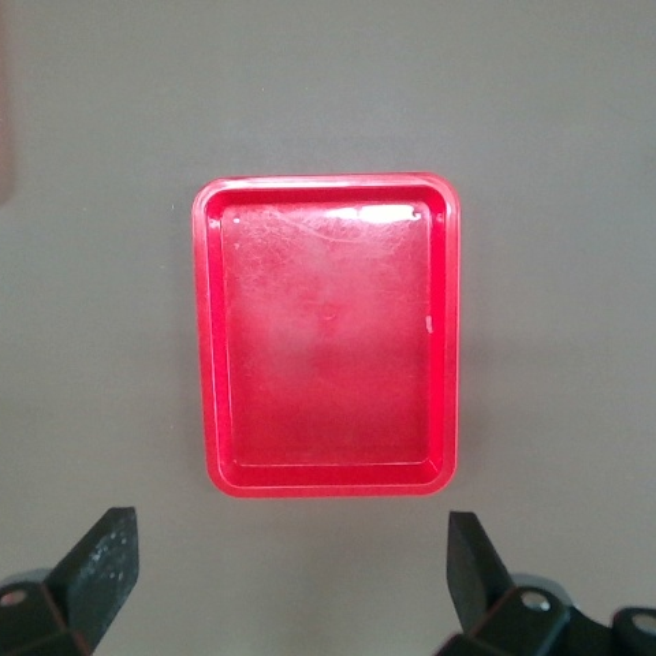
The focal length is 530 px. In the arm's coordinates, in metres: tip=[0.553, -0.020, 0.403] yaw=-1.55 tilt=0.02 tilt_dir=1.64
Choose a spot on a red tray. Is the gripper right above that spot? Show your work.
Red tray: at (327, 336)
Where the gripper would land: (328, 341)
Error right in the image ≈ -0.001 m
Error up in the image ≈ 0.004 m
Image right, in the arm's axes = (cos(yaw), sin(yaw)) = (cos(-1.55), sin(-1.55)) = (0.021, -1.000)
Image up, in the arm's axes = (-sin(yaw), cos(yaw)) = (1.000, 0.021)
Move = error right · image right + error up · image up = -0.001 · (0.021, -1.000) + 0.004 · (1.000, 0.021) = (0.004, 0.001) m
Goal = tip + move = (0.553, -0.020) + (0.004, 0.001) = (0.557, -0.019) m
Length of the move = √(0.004² + 0.001²) = 0.004 m
Lined up (within 0.02 m)? 0.004 < 0.02, so yes
